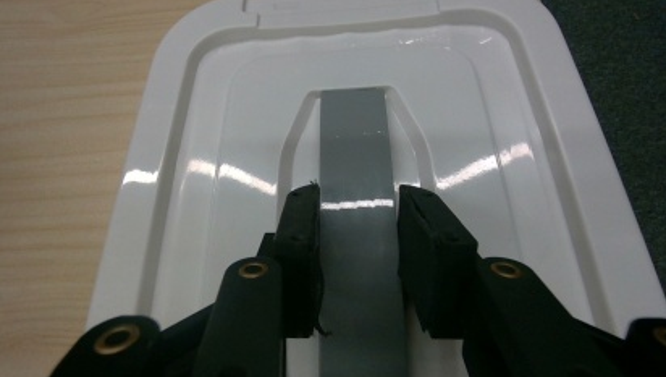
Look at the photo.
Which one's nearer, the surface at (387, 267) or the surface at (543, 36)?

surface at (387, 267)

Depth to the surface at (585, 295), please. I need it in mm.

109

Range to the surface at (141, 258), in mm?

128

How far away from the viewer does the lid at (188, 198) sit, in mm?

136

